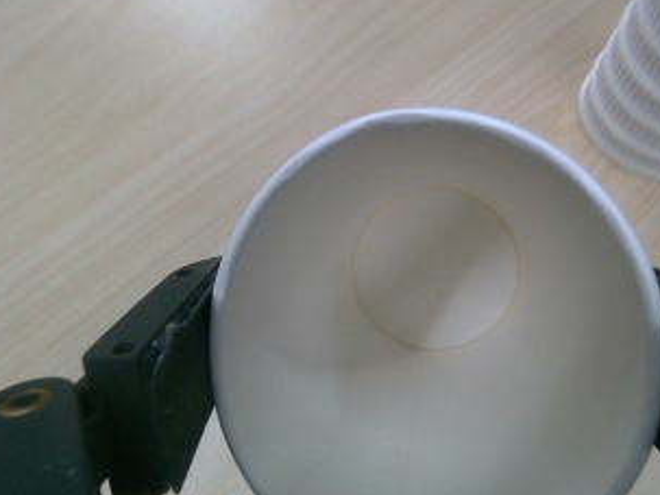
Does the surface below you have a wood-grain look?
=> Yes, light wood grain.
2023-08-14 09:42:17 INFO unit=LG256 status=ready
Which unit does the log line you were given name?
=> Unit LG256
Estimate how far pixel (99, 432) lies from the held paper cup @ (428, 319) in the physical scene. In cm, please. Just the number.
=> 8.4
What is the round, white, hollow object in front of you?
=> It is a paper cup, seen from above.
How far is pixel (532, 339) from where the picture was taken? In cm, please. Just the number.
=> 10.2
please estimate depth for pixel (99, 432)
In cm, please. Just the number.
=> 6.7
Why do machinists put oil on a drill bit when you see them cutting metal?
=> The oil cools the bit and reduces friction, so it cuts better and lasts longer.
Would you say the held paper cup @ (428, 319) sits under 20 cm away from the camera? Yes or no?
=> yes
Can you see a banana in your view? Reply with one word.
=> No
